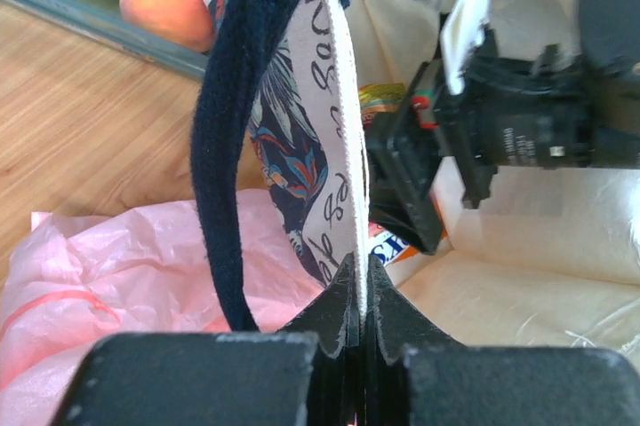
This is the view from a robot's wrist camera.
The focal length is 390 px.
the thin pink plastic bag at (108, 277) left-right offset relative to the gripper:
15.0 centimeters left
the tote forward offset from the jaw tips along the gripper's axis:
7.2 centimeters
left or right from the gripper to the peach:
Left
